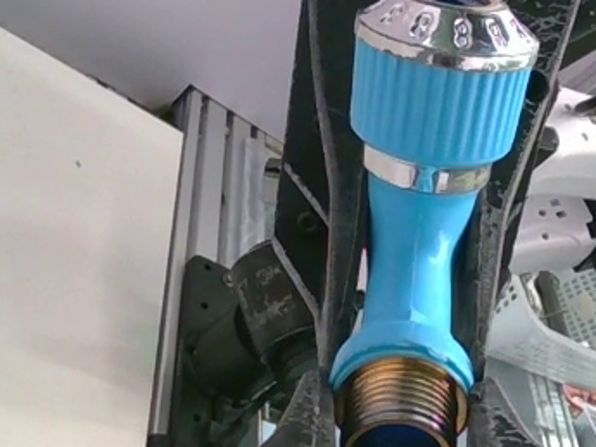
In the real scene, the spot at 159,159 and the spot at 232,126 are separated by 0.120 m, point to point.
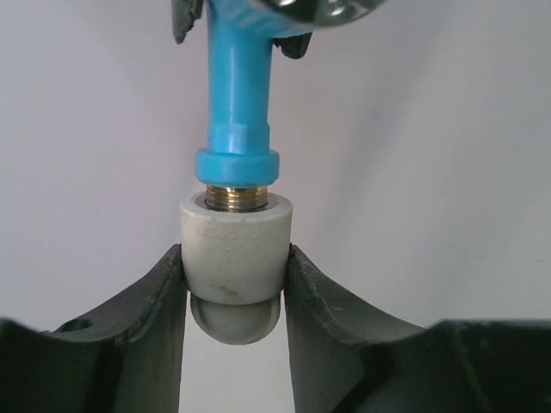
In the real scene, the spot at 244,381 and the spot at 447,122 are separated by 0.388 m, point to point.
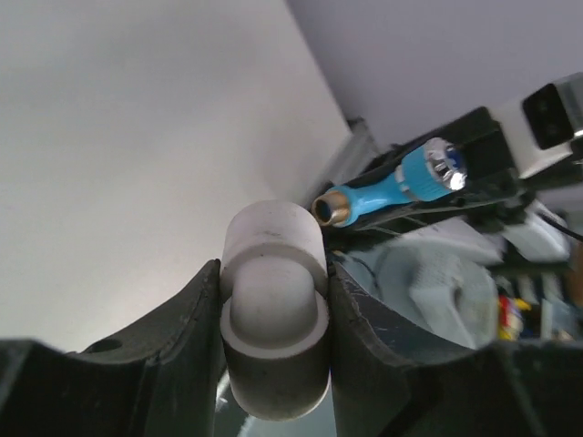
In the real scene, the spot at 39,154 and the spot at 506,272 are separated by 0.651 m, point to point.
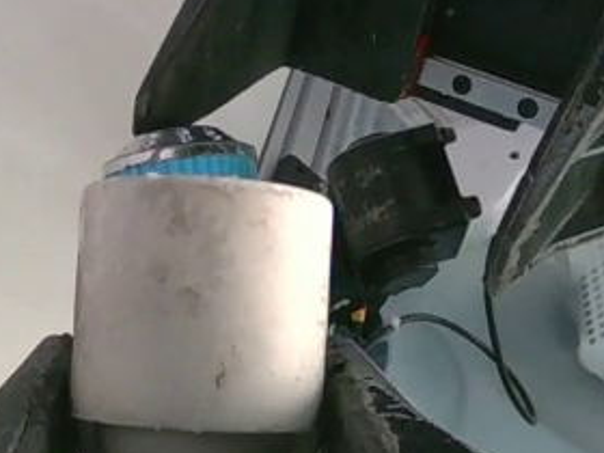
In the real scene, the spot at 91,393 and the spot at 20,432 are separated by 0.016 m, point to point.
